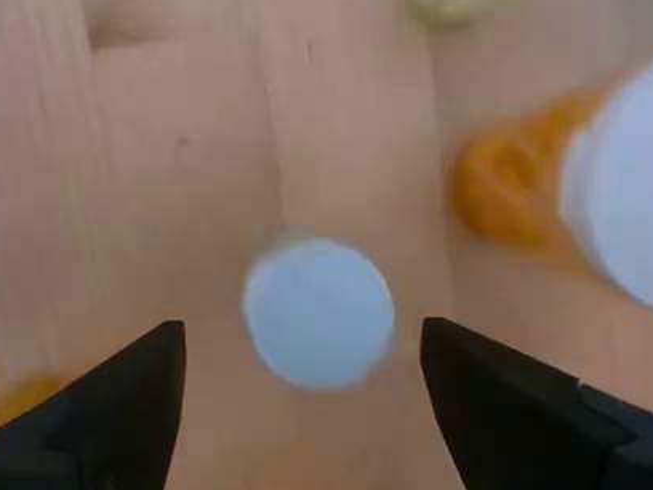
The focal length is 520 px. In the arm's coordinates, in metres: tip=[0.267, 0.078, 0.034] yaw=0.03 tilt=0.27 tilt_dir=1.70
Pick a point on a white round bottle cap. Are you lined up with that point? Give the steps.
White round bottle cap: at (316, 314)
Where the gripper would land: (310, 345)
Offset right in the picture: about -0.001 m
Offset up in the picture: about 0.010 m
Picture right, in the arm's axes = (cos(yaw), sin(yaw)) = (cos(0.03), sin(0.03)) = (1.000, 0.030)
Picture up, in the arm's axes = (-sin(yaw), cos(yaw)) = (-0.030, 1.000)
Move = offset right * picture right + offset up * picture up = -0.001 * (1.000, 0.030) + 0.010 * (-0.030, 1.000) = (-0.001, 0.010) m
Goal = tip + move = (0.267, 0.078) + (-0.001, 0.010) = (0.266, 0.088) m
Distance to move = sqrt((-0.001)^2 + 0.010^2) = 0.010 m
Lined up (within 0.02 m)? 0.010 < 0.02, so yes
